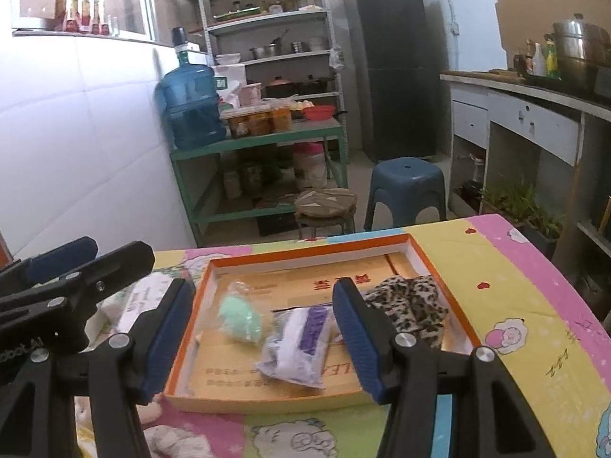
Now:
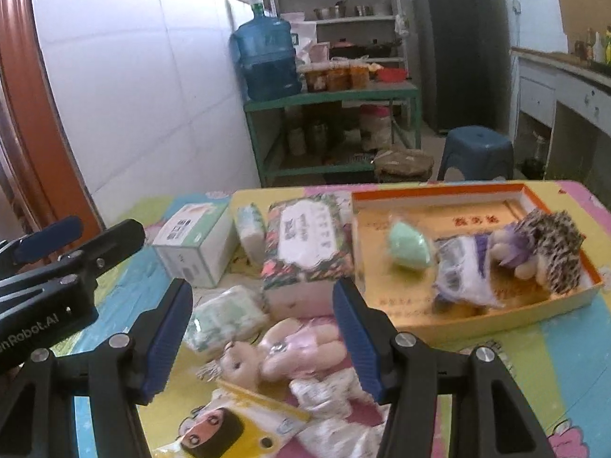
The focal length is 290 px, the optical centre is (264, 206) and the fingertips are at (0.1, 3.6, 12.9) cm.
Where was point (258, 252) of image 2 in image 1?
[113, 320]
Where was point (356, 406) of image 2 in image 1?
[163, 456]
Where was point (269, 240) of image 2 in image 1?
[119, 311]
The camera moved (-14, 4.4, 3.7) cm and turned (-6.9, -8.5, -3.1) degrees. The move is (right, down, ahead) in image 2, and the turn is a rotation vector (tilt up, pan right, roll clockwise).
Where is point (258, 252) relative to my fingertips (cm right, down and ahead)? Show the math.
Same point in image 1: (113, 320)
Lens distortion: too large to triangulate
Depth ≈ 32.9 cm
Right of the camera = (x - centre x) × depth / focal length = (258 - 264) × 32.9 / 290 = -0.7 cm
Down from the camera = (y - centre y) × depth / focal length = (252 - 206) × 32.9 / 290 = 5.2 cm
From the fingertips = (right, down, depth) - fingertips = (-0.7, 5.2, 32.9) - (0.1, 3.6, 12.9) = (-0.8, 1.6, 20.0) cm
Would closing now pinch that exact spot? no
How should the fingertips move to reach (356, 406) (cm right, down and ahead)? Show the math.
Same point in image 1: (163, 456)
Lens distortion: too large to triangulate
Depth ≈ 17.5 cm
Right of the camera ≈ 7.1 cm
Down from the camera ≈ 15.3 cm
From the fingertips = (right, down, depth) - fingertips = (7.1, 15.3, 17.5) - (0.1, 3.6, 12.9) = (7.0, 11.7, 4.6) cm
Would closing now pinch that exact spot? no
